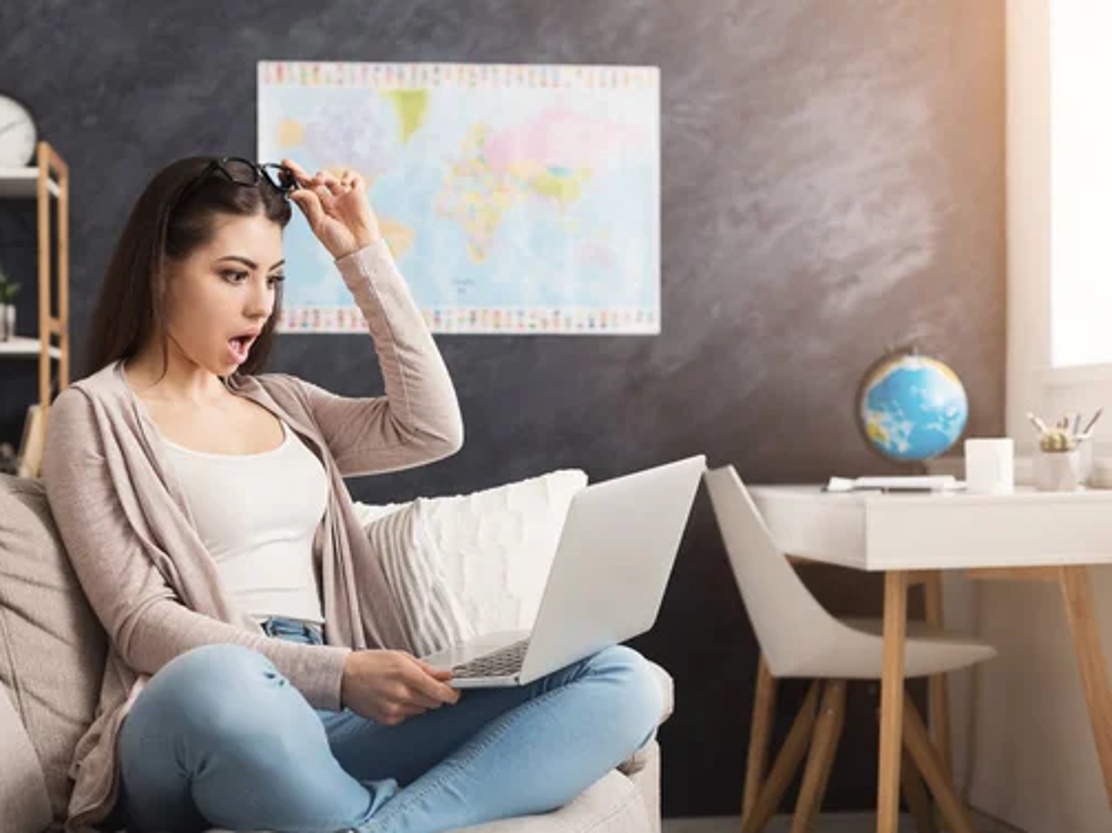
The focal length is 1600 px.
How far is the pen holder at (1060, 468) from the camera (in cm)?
287.3
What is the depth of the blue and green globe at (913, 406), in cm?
336.5
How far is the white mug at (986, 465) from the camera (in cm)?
290.6
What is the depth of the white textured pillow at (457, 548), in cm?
256.1
